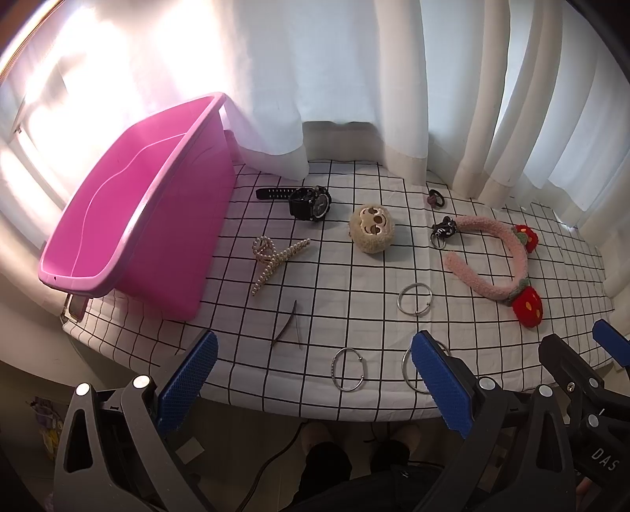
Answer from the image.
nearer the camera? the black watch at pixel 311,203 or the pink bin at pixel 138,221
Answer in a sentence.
Of the black watch at pixel 311,203 and the pink bin at pixel 138,221, the one in front from the camera's view is the pink bin.

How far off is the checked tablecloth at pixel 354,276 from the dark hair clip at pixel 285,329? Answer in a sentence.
Going straight from the dark hair clip at pixel 285,329 to the checked tablecloth at pixel 354,276 covers 12.0 cm.

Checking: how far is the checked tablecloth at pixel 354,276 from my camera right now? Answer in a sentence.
The distance between the lens and the checked tablecloth at pixel 354,276 is 33.6 cm.

